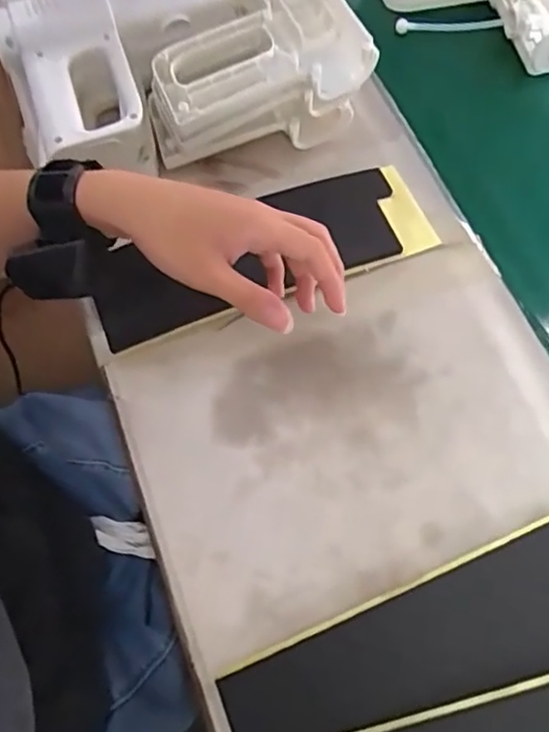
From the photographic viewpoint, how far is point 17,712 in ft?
1.350

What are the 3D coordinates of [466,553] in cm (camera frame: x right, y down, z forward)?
(13.5, 13.2, 44.6)

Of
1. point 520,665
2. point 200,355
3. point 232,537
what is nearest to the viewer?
point 520,665

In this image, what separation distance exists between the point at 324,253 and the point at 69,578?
1.104 feet

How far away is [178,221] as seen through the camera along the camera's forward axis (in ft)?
1.304

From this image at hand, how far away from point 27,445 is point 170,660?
21.7 centimetres

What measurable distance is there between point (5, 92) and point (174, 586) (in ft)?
1.700

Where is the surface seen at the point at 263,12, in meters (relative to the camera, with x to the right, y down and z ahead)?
(-0.009, -0.309, 0.558)

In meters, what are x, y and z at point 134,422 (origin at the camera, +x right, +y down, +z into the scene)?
(-0.109, 0.044, 0.501)

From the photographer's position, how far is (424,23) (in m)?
0.686

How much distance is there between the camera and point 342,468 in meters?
0.482

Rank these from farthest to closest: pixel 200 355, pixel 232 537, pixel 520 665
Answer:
pixel 200 355 > pixel 232 537 > pixel 520 665

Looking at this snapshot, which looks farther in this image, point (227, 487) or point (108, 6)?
point (108, 6)

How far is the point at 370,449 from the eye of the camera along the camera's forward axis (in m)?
0.493

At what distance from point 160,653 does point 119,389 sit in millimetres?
217

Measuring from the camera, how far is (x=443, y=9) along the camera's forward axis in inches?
27.07

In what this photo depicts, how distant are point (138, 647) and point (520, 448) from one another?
34.3 centimetres

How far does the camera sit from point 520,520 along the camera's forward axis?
462 millimetres

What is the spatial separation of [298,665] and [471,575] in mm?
131

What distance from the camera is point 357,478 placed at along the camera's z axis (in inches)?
18.79

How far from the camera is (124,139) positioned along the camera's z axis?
1.694 ft

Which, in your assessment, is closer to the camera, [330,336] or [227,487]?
[227,487]

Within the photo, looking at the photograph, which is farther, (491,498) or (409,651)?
(491,498)
